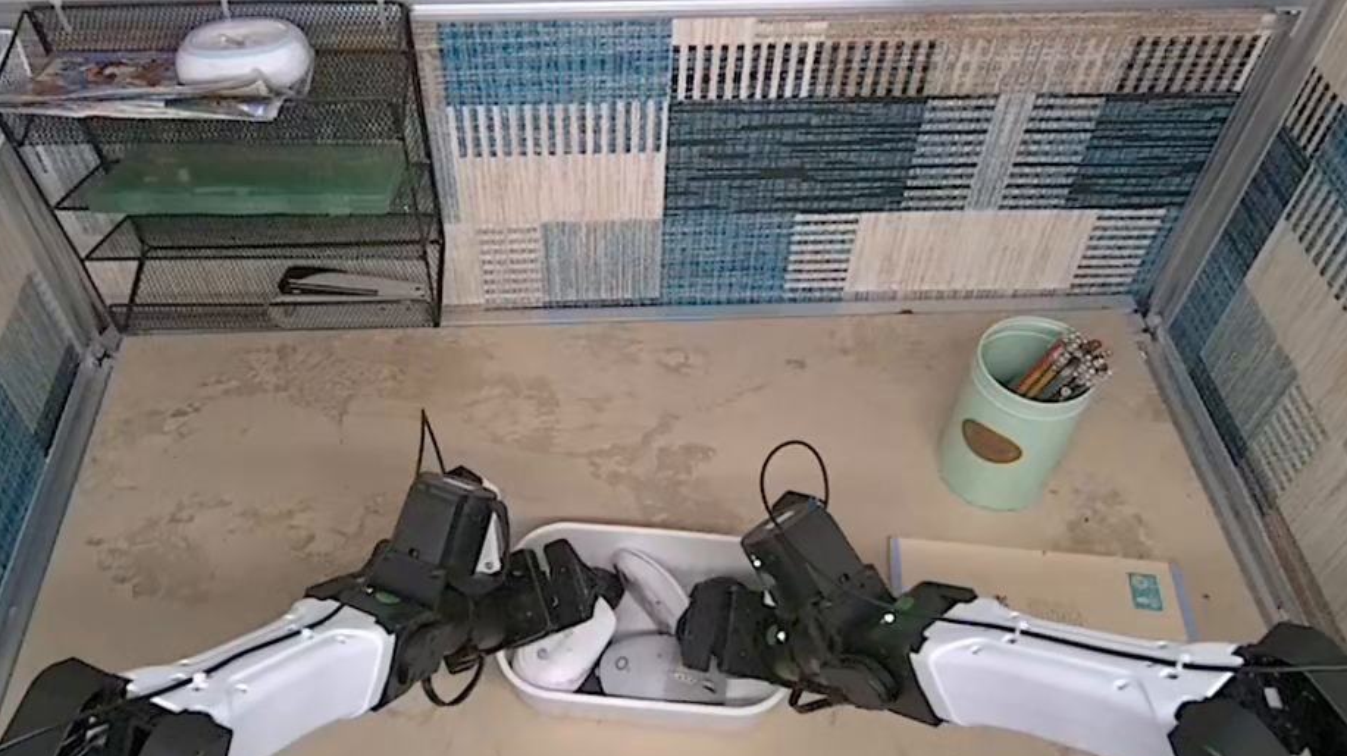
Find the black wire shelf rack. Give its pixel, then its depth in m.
(178, 238), 1.171 m
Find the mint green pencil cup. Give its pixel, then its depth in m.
(1001, 446), 0.994 m
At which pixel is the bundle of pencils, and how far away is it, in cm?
(1071, 366), 94.0 cm
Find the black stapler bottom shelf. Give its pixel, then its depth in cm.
(340, 282), 111.2 cm
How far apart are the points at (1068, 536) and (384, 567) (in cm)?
66.0
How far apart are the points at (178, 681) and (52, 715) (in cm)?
5.5
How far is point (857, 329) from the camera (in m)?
1.216
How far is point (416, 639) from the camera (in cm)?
68.7
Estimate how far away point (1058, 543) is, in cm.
104.0
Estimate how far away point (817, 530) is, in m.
0.728
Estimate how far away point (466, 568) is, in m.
0.759
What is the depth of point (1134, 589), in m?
1.000
